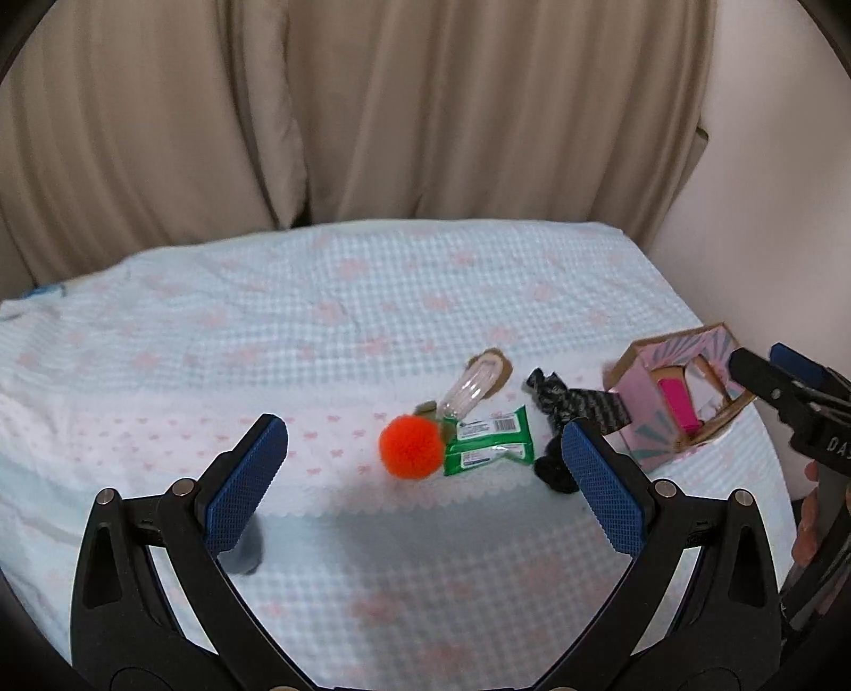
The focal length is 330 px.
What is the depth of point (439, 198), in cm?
74.0
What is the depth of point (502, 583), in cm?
26.9
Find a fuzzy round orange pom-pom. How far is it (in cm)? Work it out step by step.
Position in the image: (409, 442)
Opposite edges: (378, 447), (443, 447)
Apparent size = 443 − 378 = 65 px
Physical size ≈ 6.9 cm
Distance = focal length × physical size ÷ apparent size = 330 × 6.9 ÷ 65 = 35.0 cm
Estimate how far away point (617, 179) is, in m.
0.766
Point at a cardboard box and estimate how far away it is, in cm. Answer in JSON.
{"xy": [654, 437], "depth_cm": 35.1}
